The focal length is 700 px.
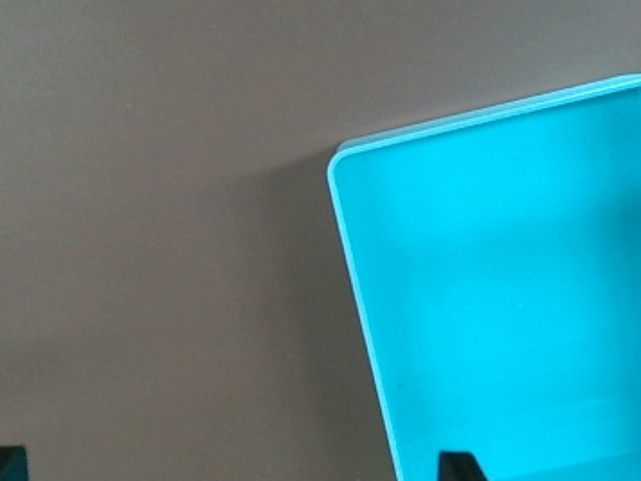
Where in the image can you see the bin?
[361, 303]

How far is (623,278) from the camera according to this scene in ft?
1.77

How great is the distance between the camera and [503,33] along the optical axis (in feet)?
1.60

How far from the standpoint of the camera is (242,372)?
55.1 centimetres

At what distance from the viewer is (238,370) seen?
550 millimetres

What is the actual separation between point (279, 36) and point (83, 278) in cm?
23.3

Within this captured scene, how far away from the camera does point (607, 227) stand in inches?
20.77

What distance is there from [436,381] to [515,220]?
0.460 feet

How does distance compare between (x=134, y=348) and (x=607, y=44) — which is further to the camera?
(x=134, y=348)

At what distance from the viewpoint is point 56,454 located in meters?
0.56

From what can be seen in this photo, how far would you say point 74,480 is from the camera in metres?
0.57

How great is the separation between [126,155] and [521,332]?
32.8 cm

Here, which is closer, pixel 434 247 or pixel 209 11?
pixel 209 11

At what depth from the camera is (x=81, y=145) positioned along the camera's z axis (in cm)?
49.8

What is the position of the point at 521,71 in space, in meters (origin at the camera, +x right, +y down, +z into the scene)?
(0.141, -0.120, 0.495)

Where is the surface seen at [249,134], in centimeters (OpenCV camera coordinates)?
(-5.2, -7.7, 50.0)

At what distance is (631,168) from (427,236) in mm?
155
